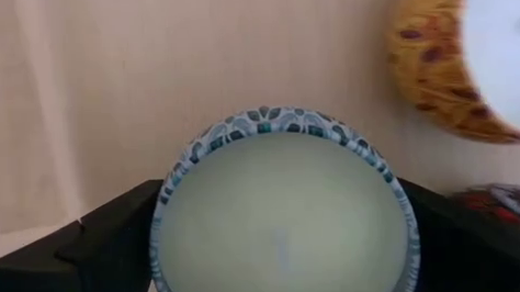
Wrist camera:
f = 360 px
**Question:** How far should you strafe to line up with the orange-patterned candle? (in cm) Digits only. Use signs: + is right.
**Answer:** 5.3

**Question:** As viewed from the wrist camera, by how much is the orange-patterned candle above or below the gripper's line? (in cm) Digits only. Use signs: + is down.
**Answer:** -4.7

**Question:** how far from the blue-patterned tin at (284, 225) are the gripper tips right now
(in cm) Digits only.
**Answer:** 3.1

